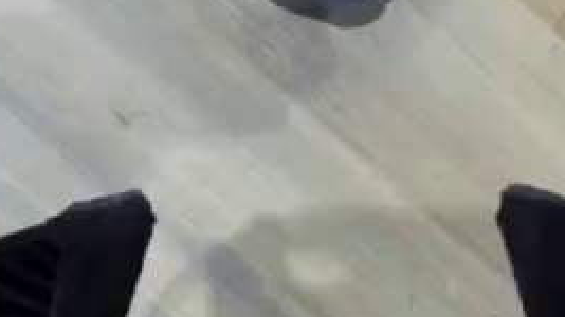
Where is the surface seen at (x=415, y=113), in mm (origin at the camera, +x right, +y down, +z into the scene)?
(81, -28, 463)

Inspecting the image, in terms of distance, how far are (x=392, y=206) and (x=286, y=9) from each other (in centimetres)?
13.4

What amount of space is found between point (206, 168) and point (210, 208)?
0.02m

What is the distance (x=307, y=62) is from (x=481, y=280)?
168 millimetres

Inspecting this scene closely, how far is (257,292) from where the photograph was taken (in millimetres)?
462

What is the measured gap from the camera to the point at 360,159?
1.519ft

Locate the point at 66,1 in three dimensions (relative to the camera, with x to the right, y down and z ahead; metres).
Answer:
(-0.128, -0.094, 0.466)

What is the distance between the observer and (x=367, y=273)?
0.46 meters

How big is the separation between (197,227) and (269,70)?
10.3 cm

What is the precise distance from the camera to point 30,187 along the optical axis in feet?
1.52

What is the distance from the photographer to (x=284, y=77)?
465 millimetres

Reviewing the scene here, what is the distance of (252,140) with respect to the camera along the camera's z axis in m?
0.46

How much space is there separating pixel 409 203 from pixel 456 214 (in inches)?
1.14

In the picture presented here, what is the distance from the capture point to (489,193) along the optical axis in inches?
18.17

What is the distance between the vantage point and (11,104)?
465 mm

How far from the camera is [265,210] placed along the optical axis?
18.22 inches

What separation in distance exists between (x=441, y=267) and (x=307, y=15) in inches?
6.74

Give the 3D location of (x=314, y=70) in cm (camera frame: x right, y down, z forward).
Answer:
(1.9, -5.3, 46.5)
